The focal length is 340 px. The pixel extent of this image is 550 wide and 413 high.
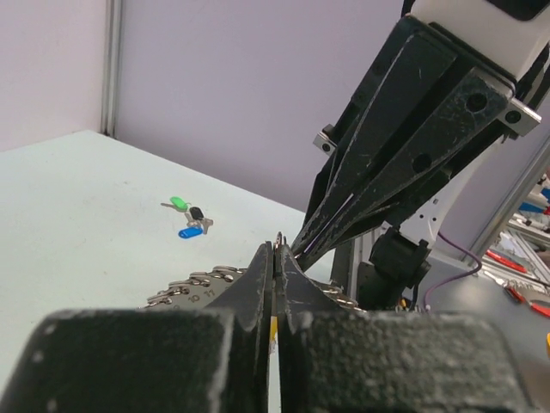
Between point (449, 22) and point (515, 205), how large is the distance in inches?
29.60

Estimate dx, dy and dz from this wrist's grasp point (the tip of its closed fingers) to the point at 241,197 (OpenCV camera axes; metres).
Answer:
(-0.086, -0.046, 0.654)

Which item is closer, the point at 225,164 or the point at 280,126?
the point at 280,126

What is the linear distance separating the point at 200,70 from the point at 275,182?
0.336 metres

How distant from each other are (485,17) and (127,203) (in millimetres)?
633

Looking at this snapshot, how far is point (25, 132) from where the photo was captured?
71.1 centimetres

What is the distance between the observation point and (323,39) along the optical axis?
2.401 ft

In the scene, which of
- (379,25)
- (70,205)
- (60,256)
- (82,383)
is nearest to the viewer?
(82,383)

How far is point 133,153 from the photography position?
835 millimetres

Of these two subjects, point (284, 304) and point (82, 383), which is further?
point (284, 304)

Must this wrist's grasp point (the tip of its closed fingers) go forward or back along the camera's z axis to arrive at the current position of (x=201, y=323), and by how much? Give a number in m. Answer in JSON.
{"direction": "back", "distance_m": 0.115}

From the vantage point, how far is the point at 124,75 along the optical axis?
34.57 inches

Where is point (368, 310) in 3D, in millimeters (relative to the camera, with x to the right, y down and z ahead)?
(155, 173, 575)

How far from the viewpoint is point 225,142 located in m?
0.884

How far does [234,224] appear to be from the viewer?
695mm

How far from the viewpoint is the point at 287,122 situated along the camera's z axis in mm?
824

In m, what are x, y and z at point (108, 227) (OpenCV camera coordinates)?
(-0.289, 0.031, 0.570)

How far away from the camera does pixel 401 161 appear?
6.27 inches

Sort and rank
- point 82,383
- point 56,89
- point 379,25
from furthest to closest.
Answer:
point 56,89, point 379,25, point 82,383

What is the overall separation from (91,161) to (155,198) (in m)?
0.193

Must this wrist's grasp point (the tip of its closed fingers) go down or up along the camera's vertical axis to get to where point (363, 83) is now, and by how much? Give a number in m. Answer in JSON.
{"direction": "up", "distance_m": 0.087}

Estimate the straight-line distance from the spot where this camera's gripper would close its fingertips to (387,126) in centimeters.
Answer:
7.9

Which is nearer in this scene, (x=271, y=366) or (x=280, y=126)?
(x=271, y=366)

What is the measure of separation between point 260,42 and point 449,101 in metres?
0.712

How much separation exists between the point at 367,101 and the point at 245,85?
0.686 metres

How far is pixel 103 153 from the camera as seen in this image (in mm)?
788

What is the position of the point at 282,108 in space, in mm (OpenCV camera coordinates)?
(10, -243, 814)
